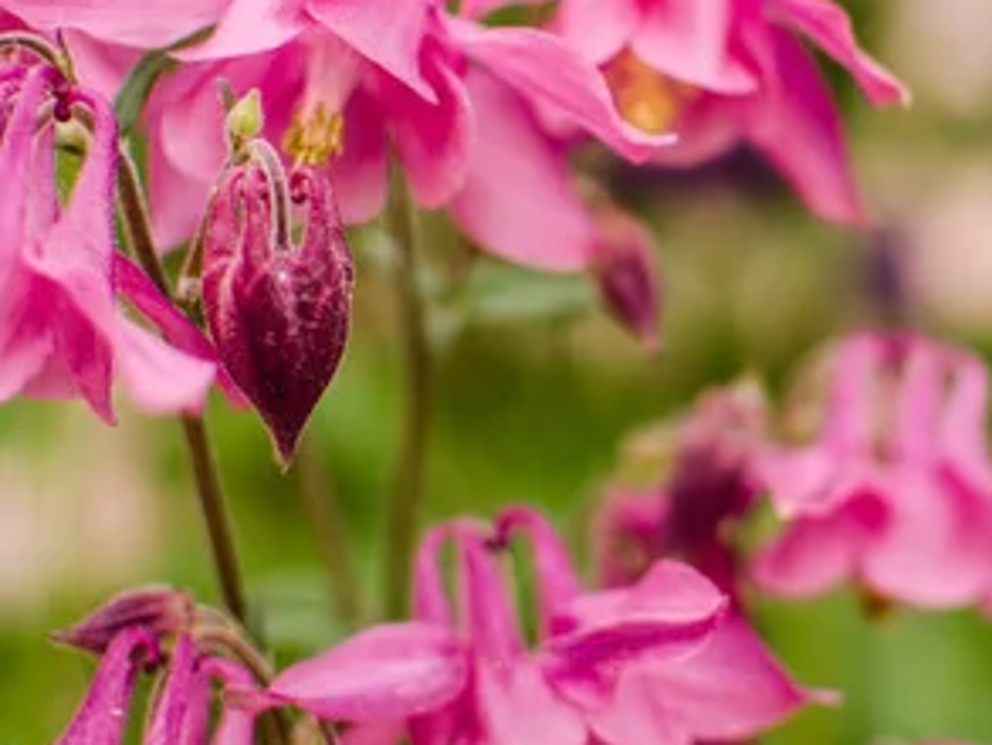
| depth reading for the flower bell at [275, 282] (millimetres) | 269 |
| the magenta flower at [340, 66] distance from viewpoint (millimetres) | 292 |
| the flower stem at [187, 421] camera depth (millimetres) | 285 |
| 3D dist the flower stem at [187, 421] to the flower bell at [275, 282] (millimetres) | 22 |
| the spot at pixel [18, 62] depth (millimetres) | 276 |
